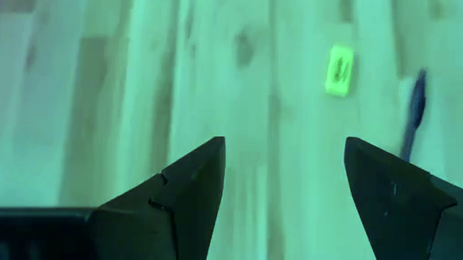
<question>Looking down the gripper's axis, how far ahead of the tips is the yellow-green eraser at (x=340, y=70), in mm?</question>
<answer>184 mm</answer>
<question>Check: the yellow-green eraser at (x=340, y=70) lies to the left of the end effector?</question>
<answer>no</answer>
